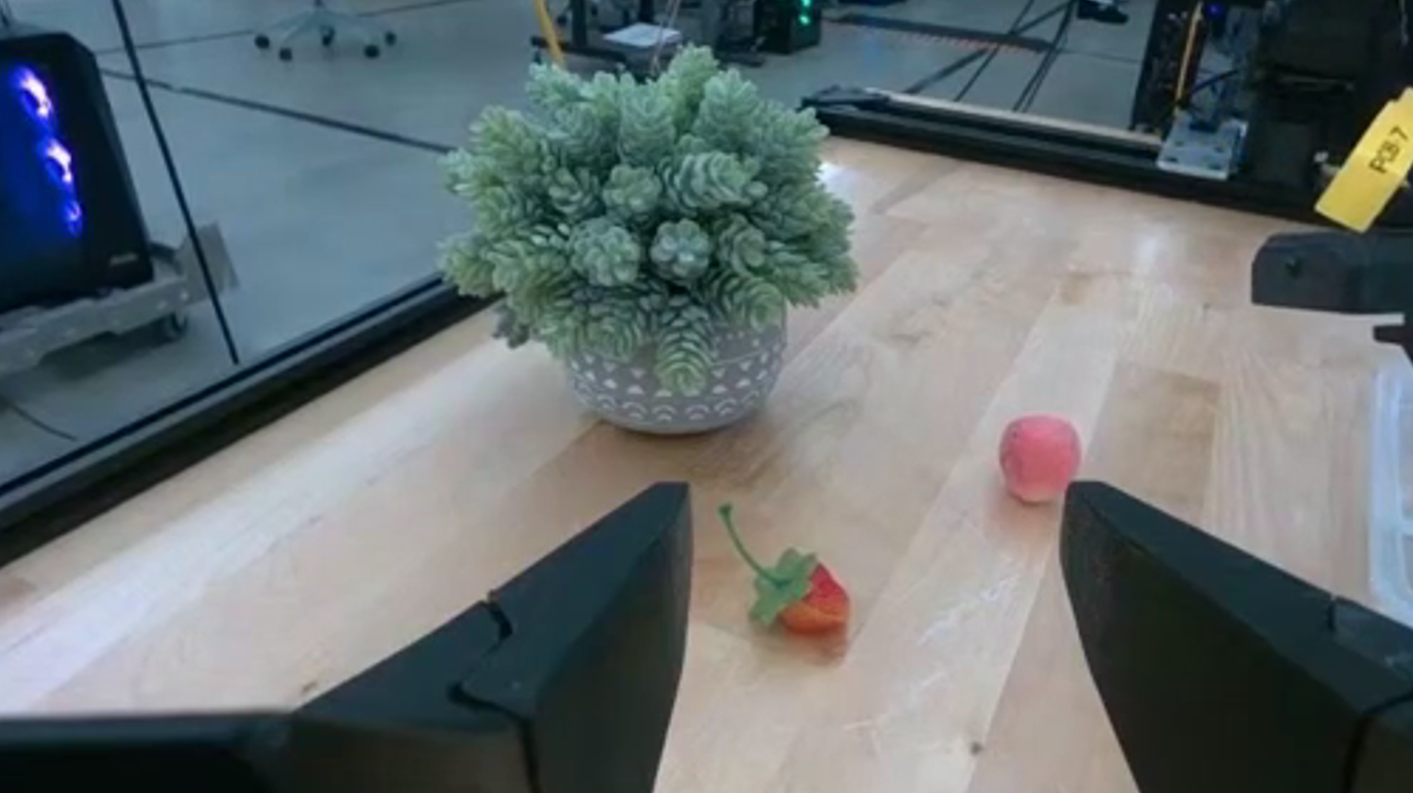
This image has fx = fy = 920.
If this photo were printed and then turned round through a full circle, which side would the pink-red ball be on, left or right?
right

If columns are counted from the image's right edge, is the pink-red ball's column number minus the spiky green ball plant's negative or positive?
negative

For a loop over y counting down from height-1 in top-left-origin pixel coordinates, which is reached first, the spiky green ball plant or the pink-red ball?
the pink-red ball

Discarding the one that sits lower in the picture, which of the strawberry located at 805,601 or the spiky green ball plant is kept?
the spiky green ball plant

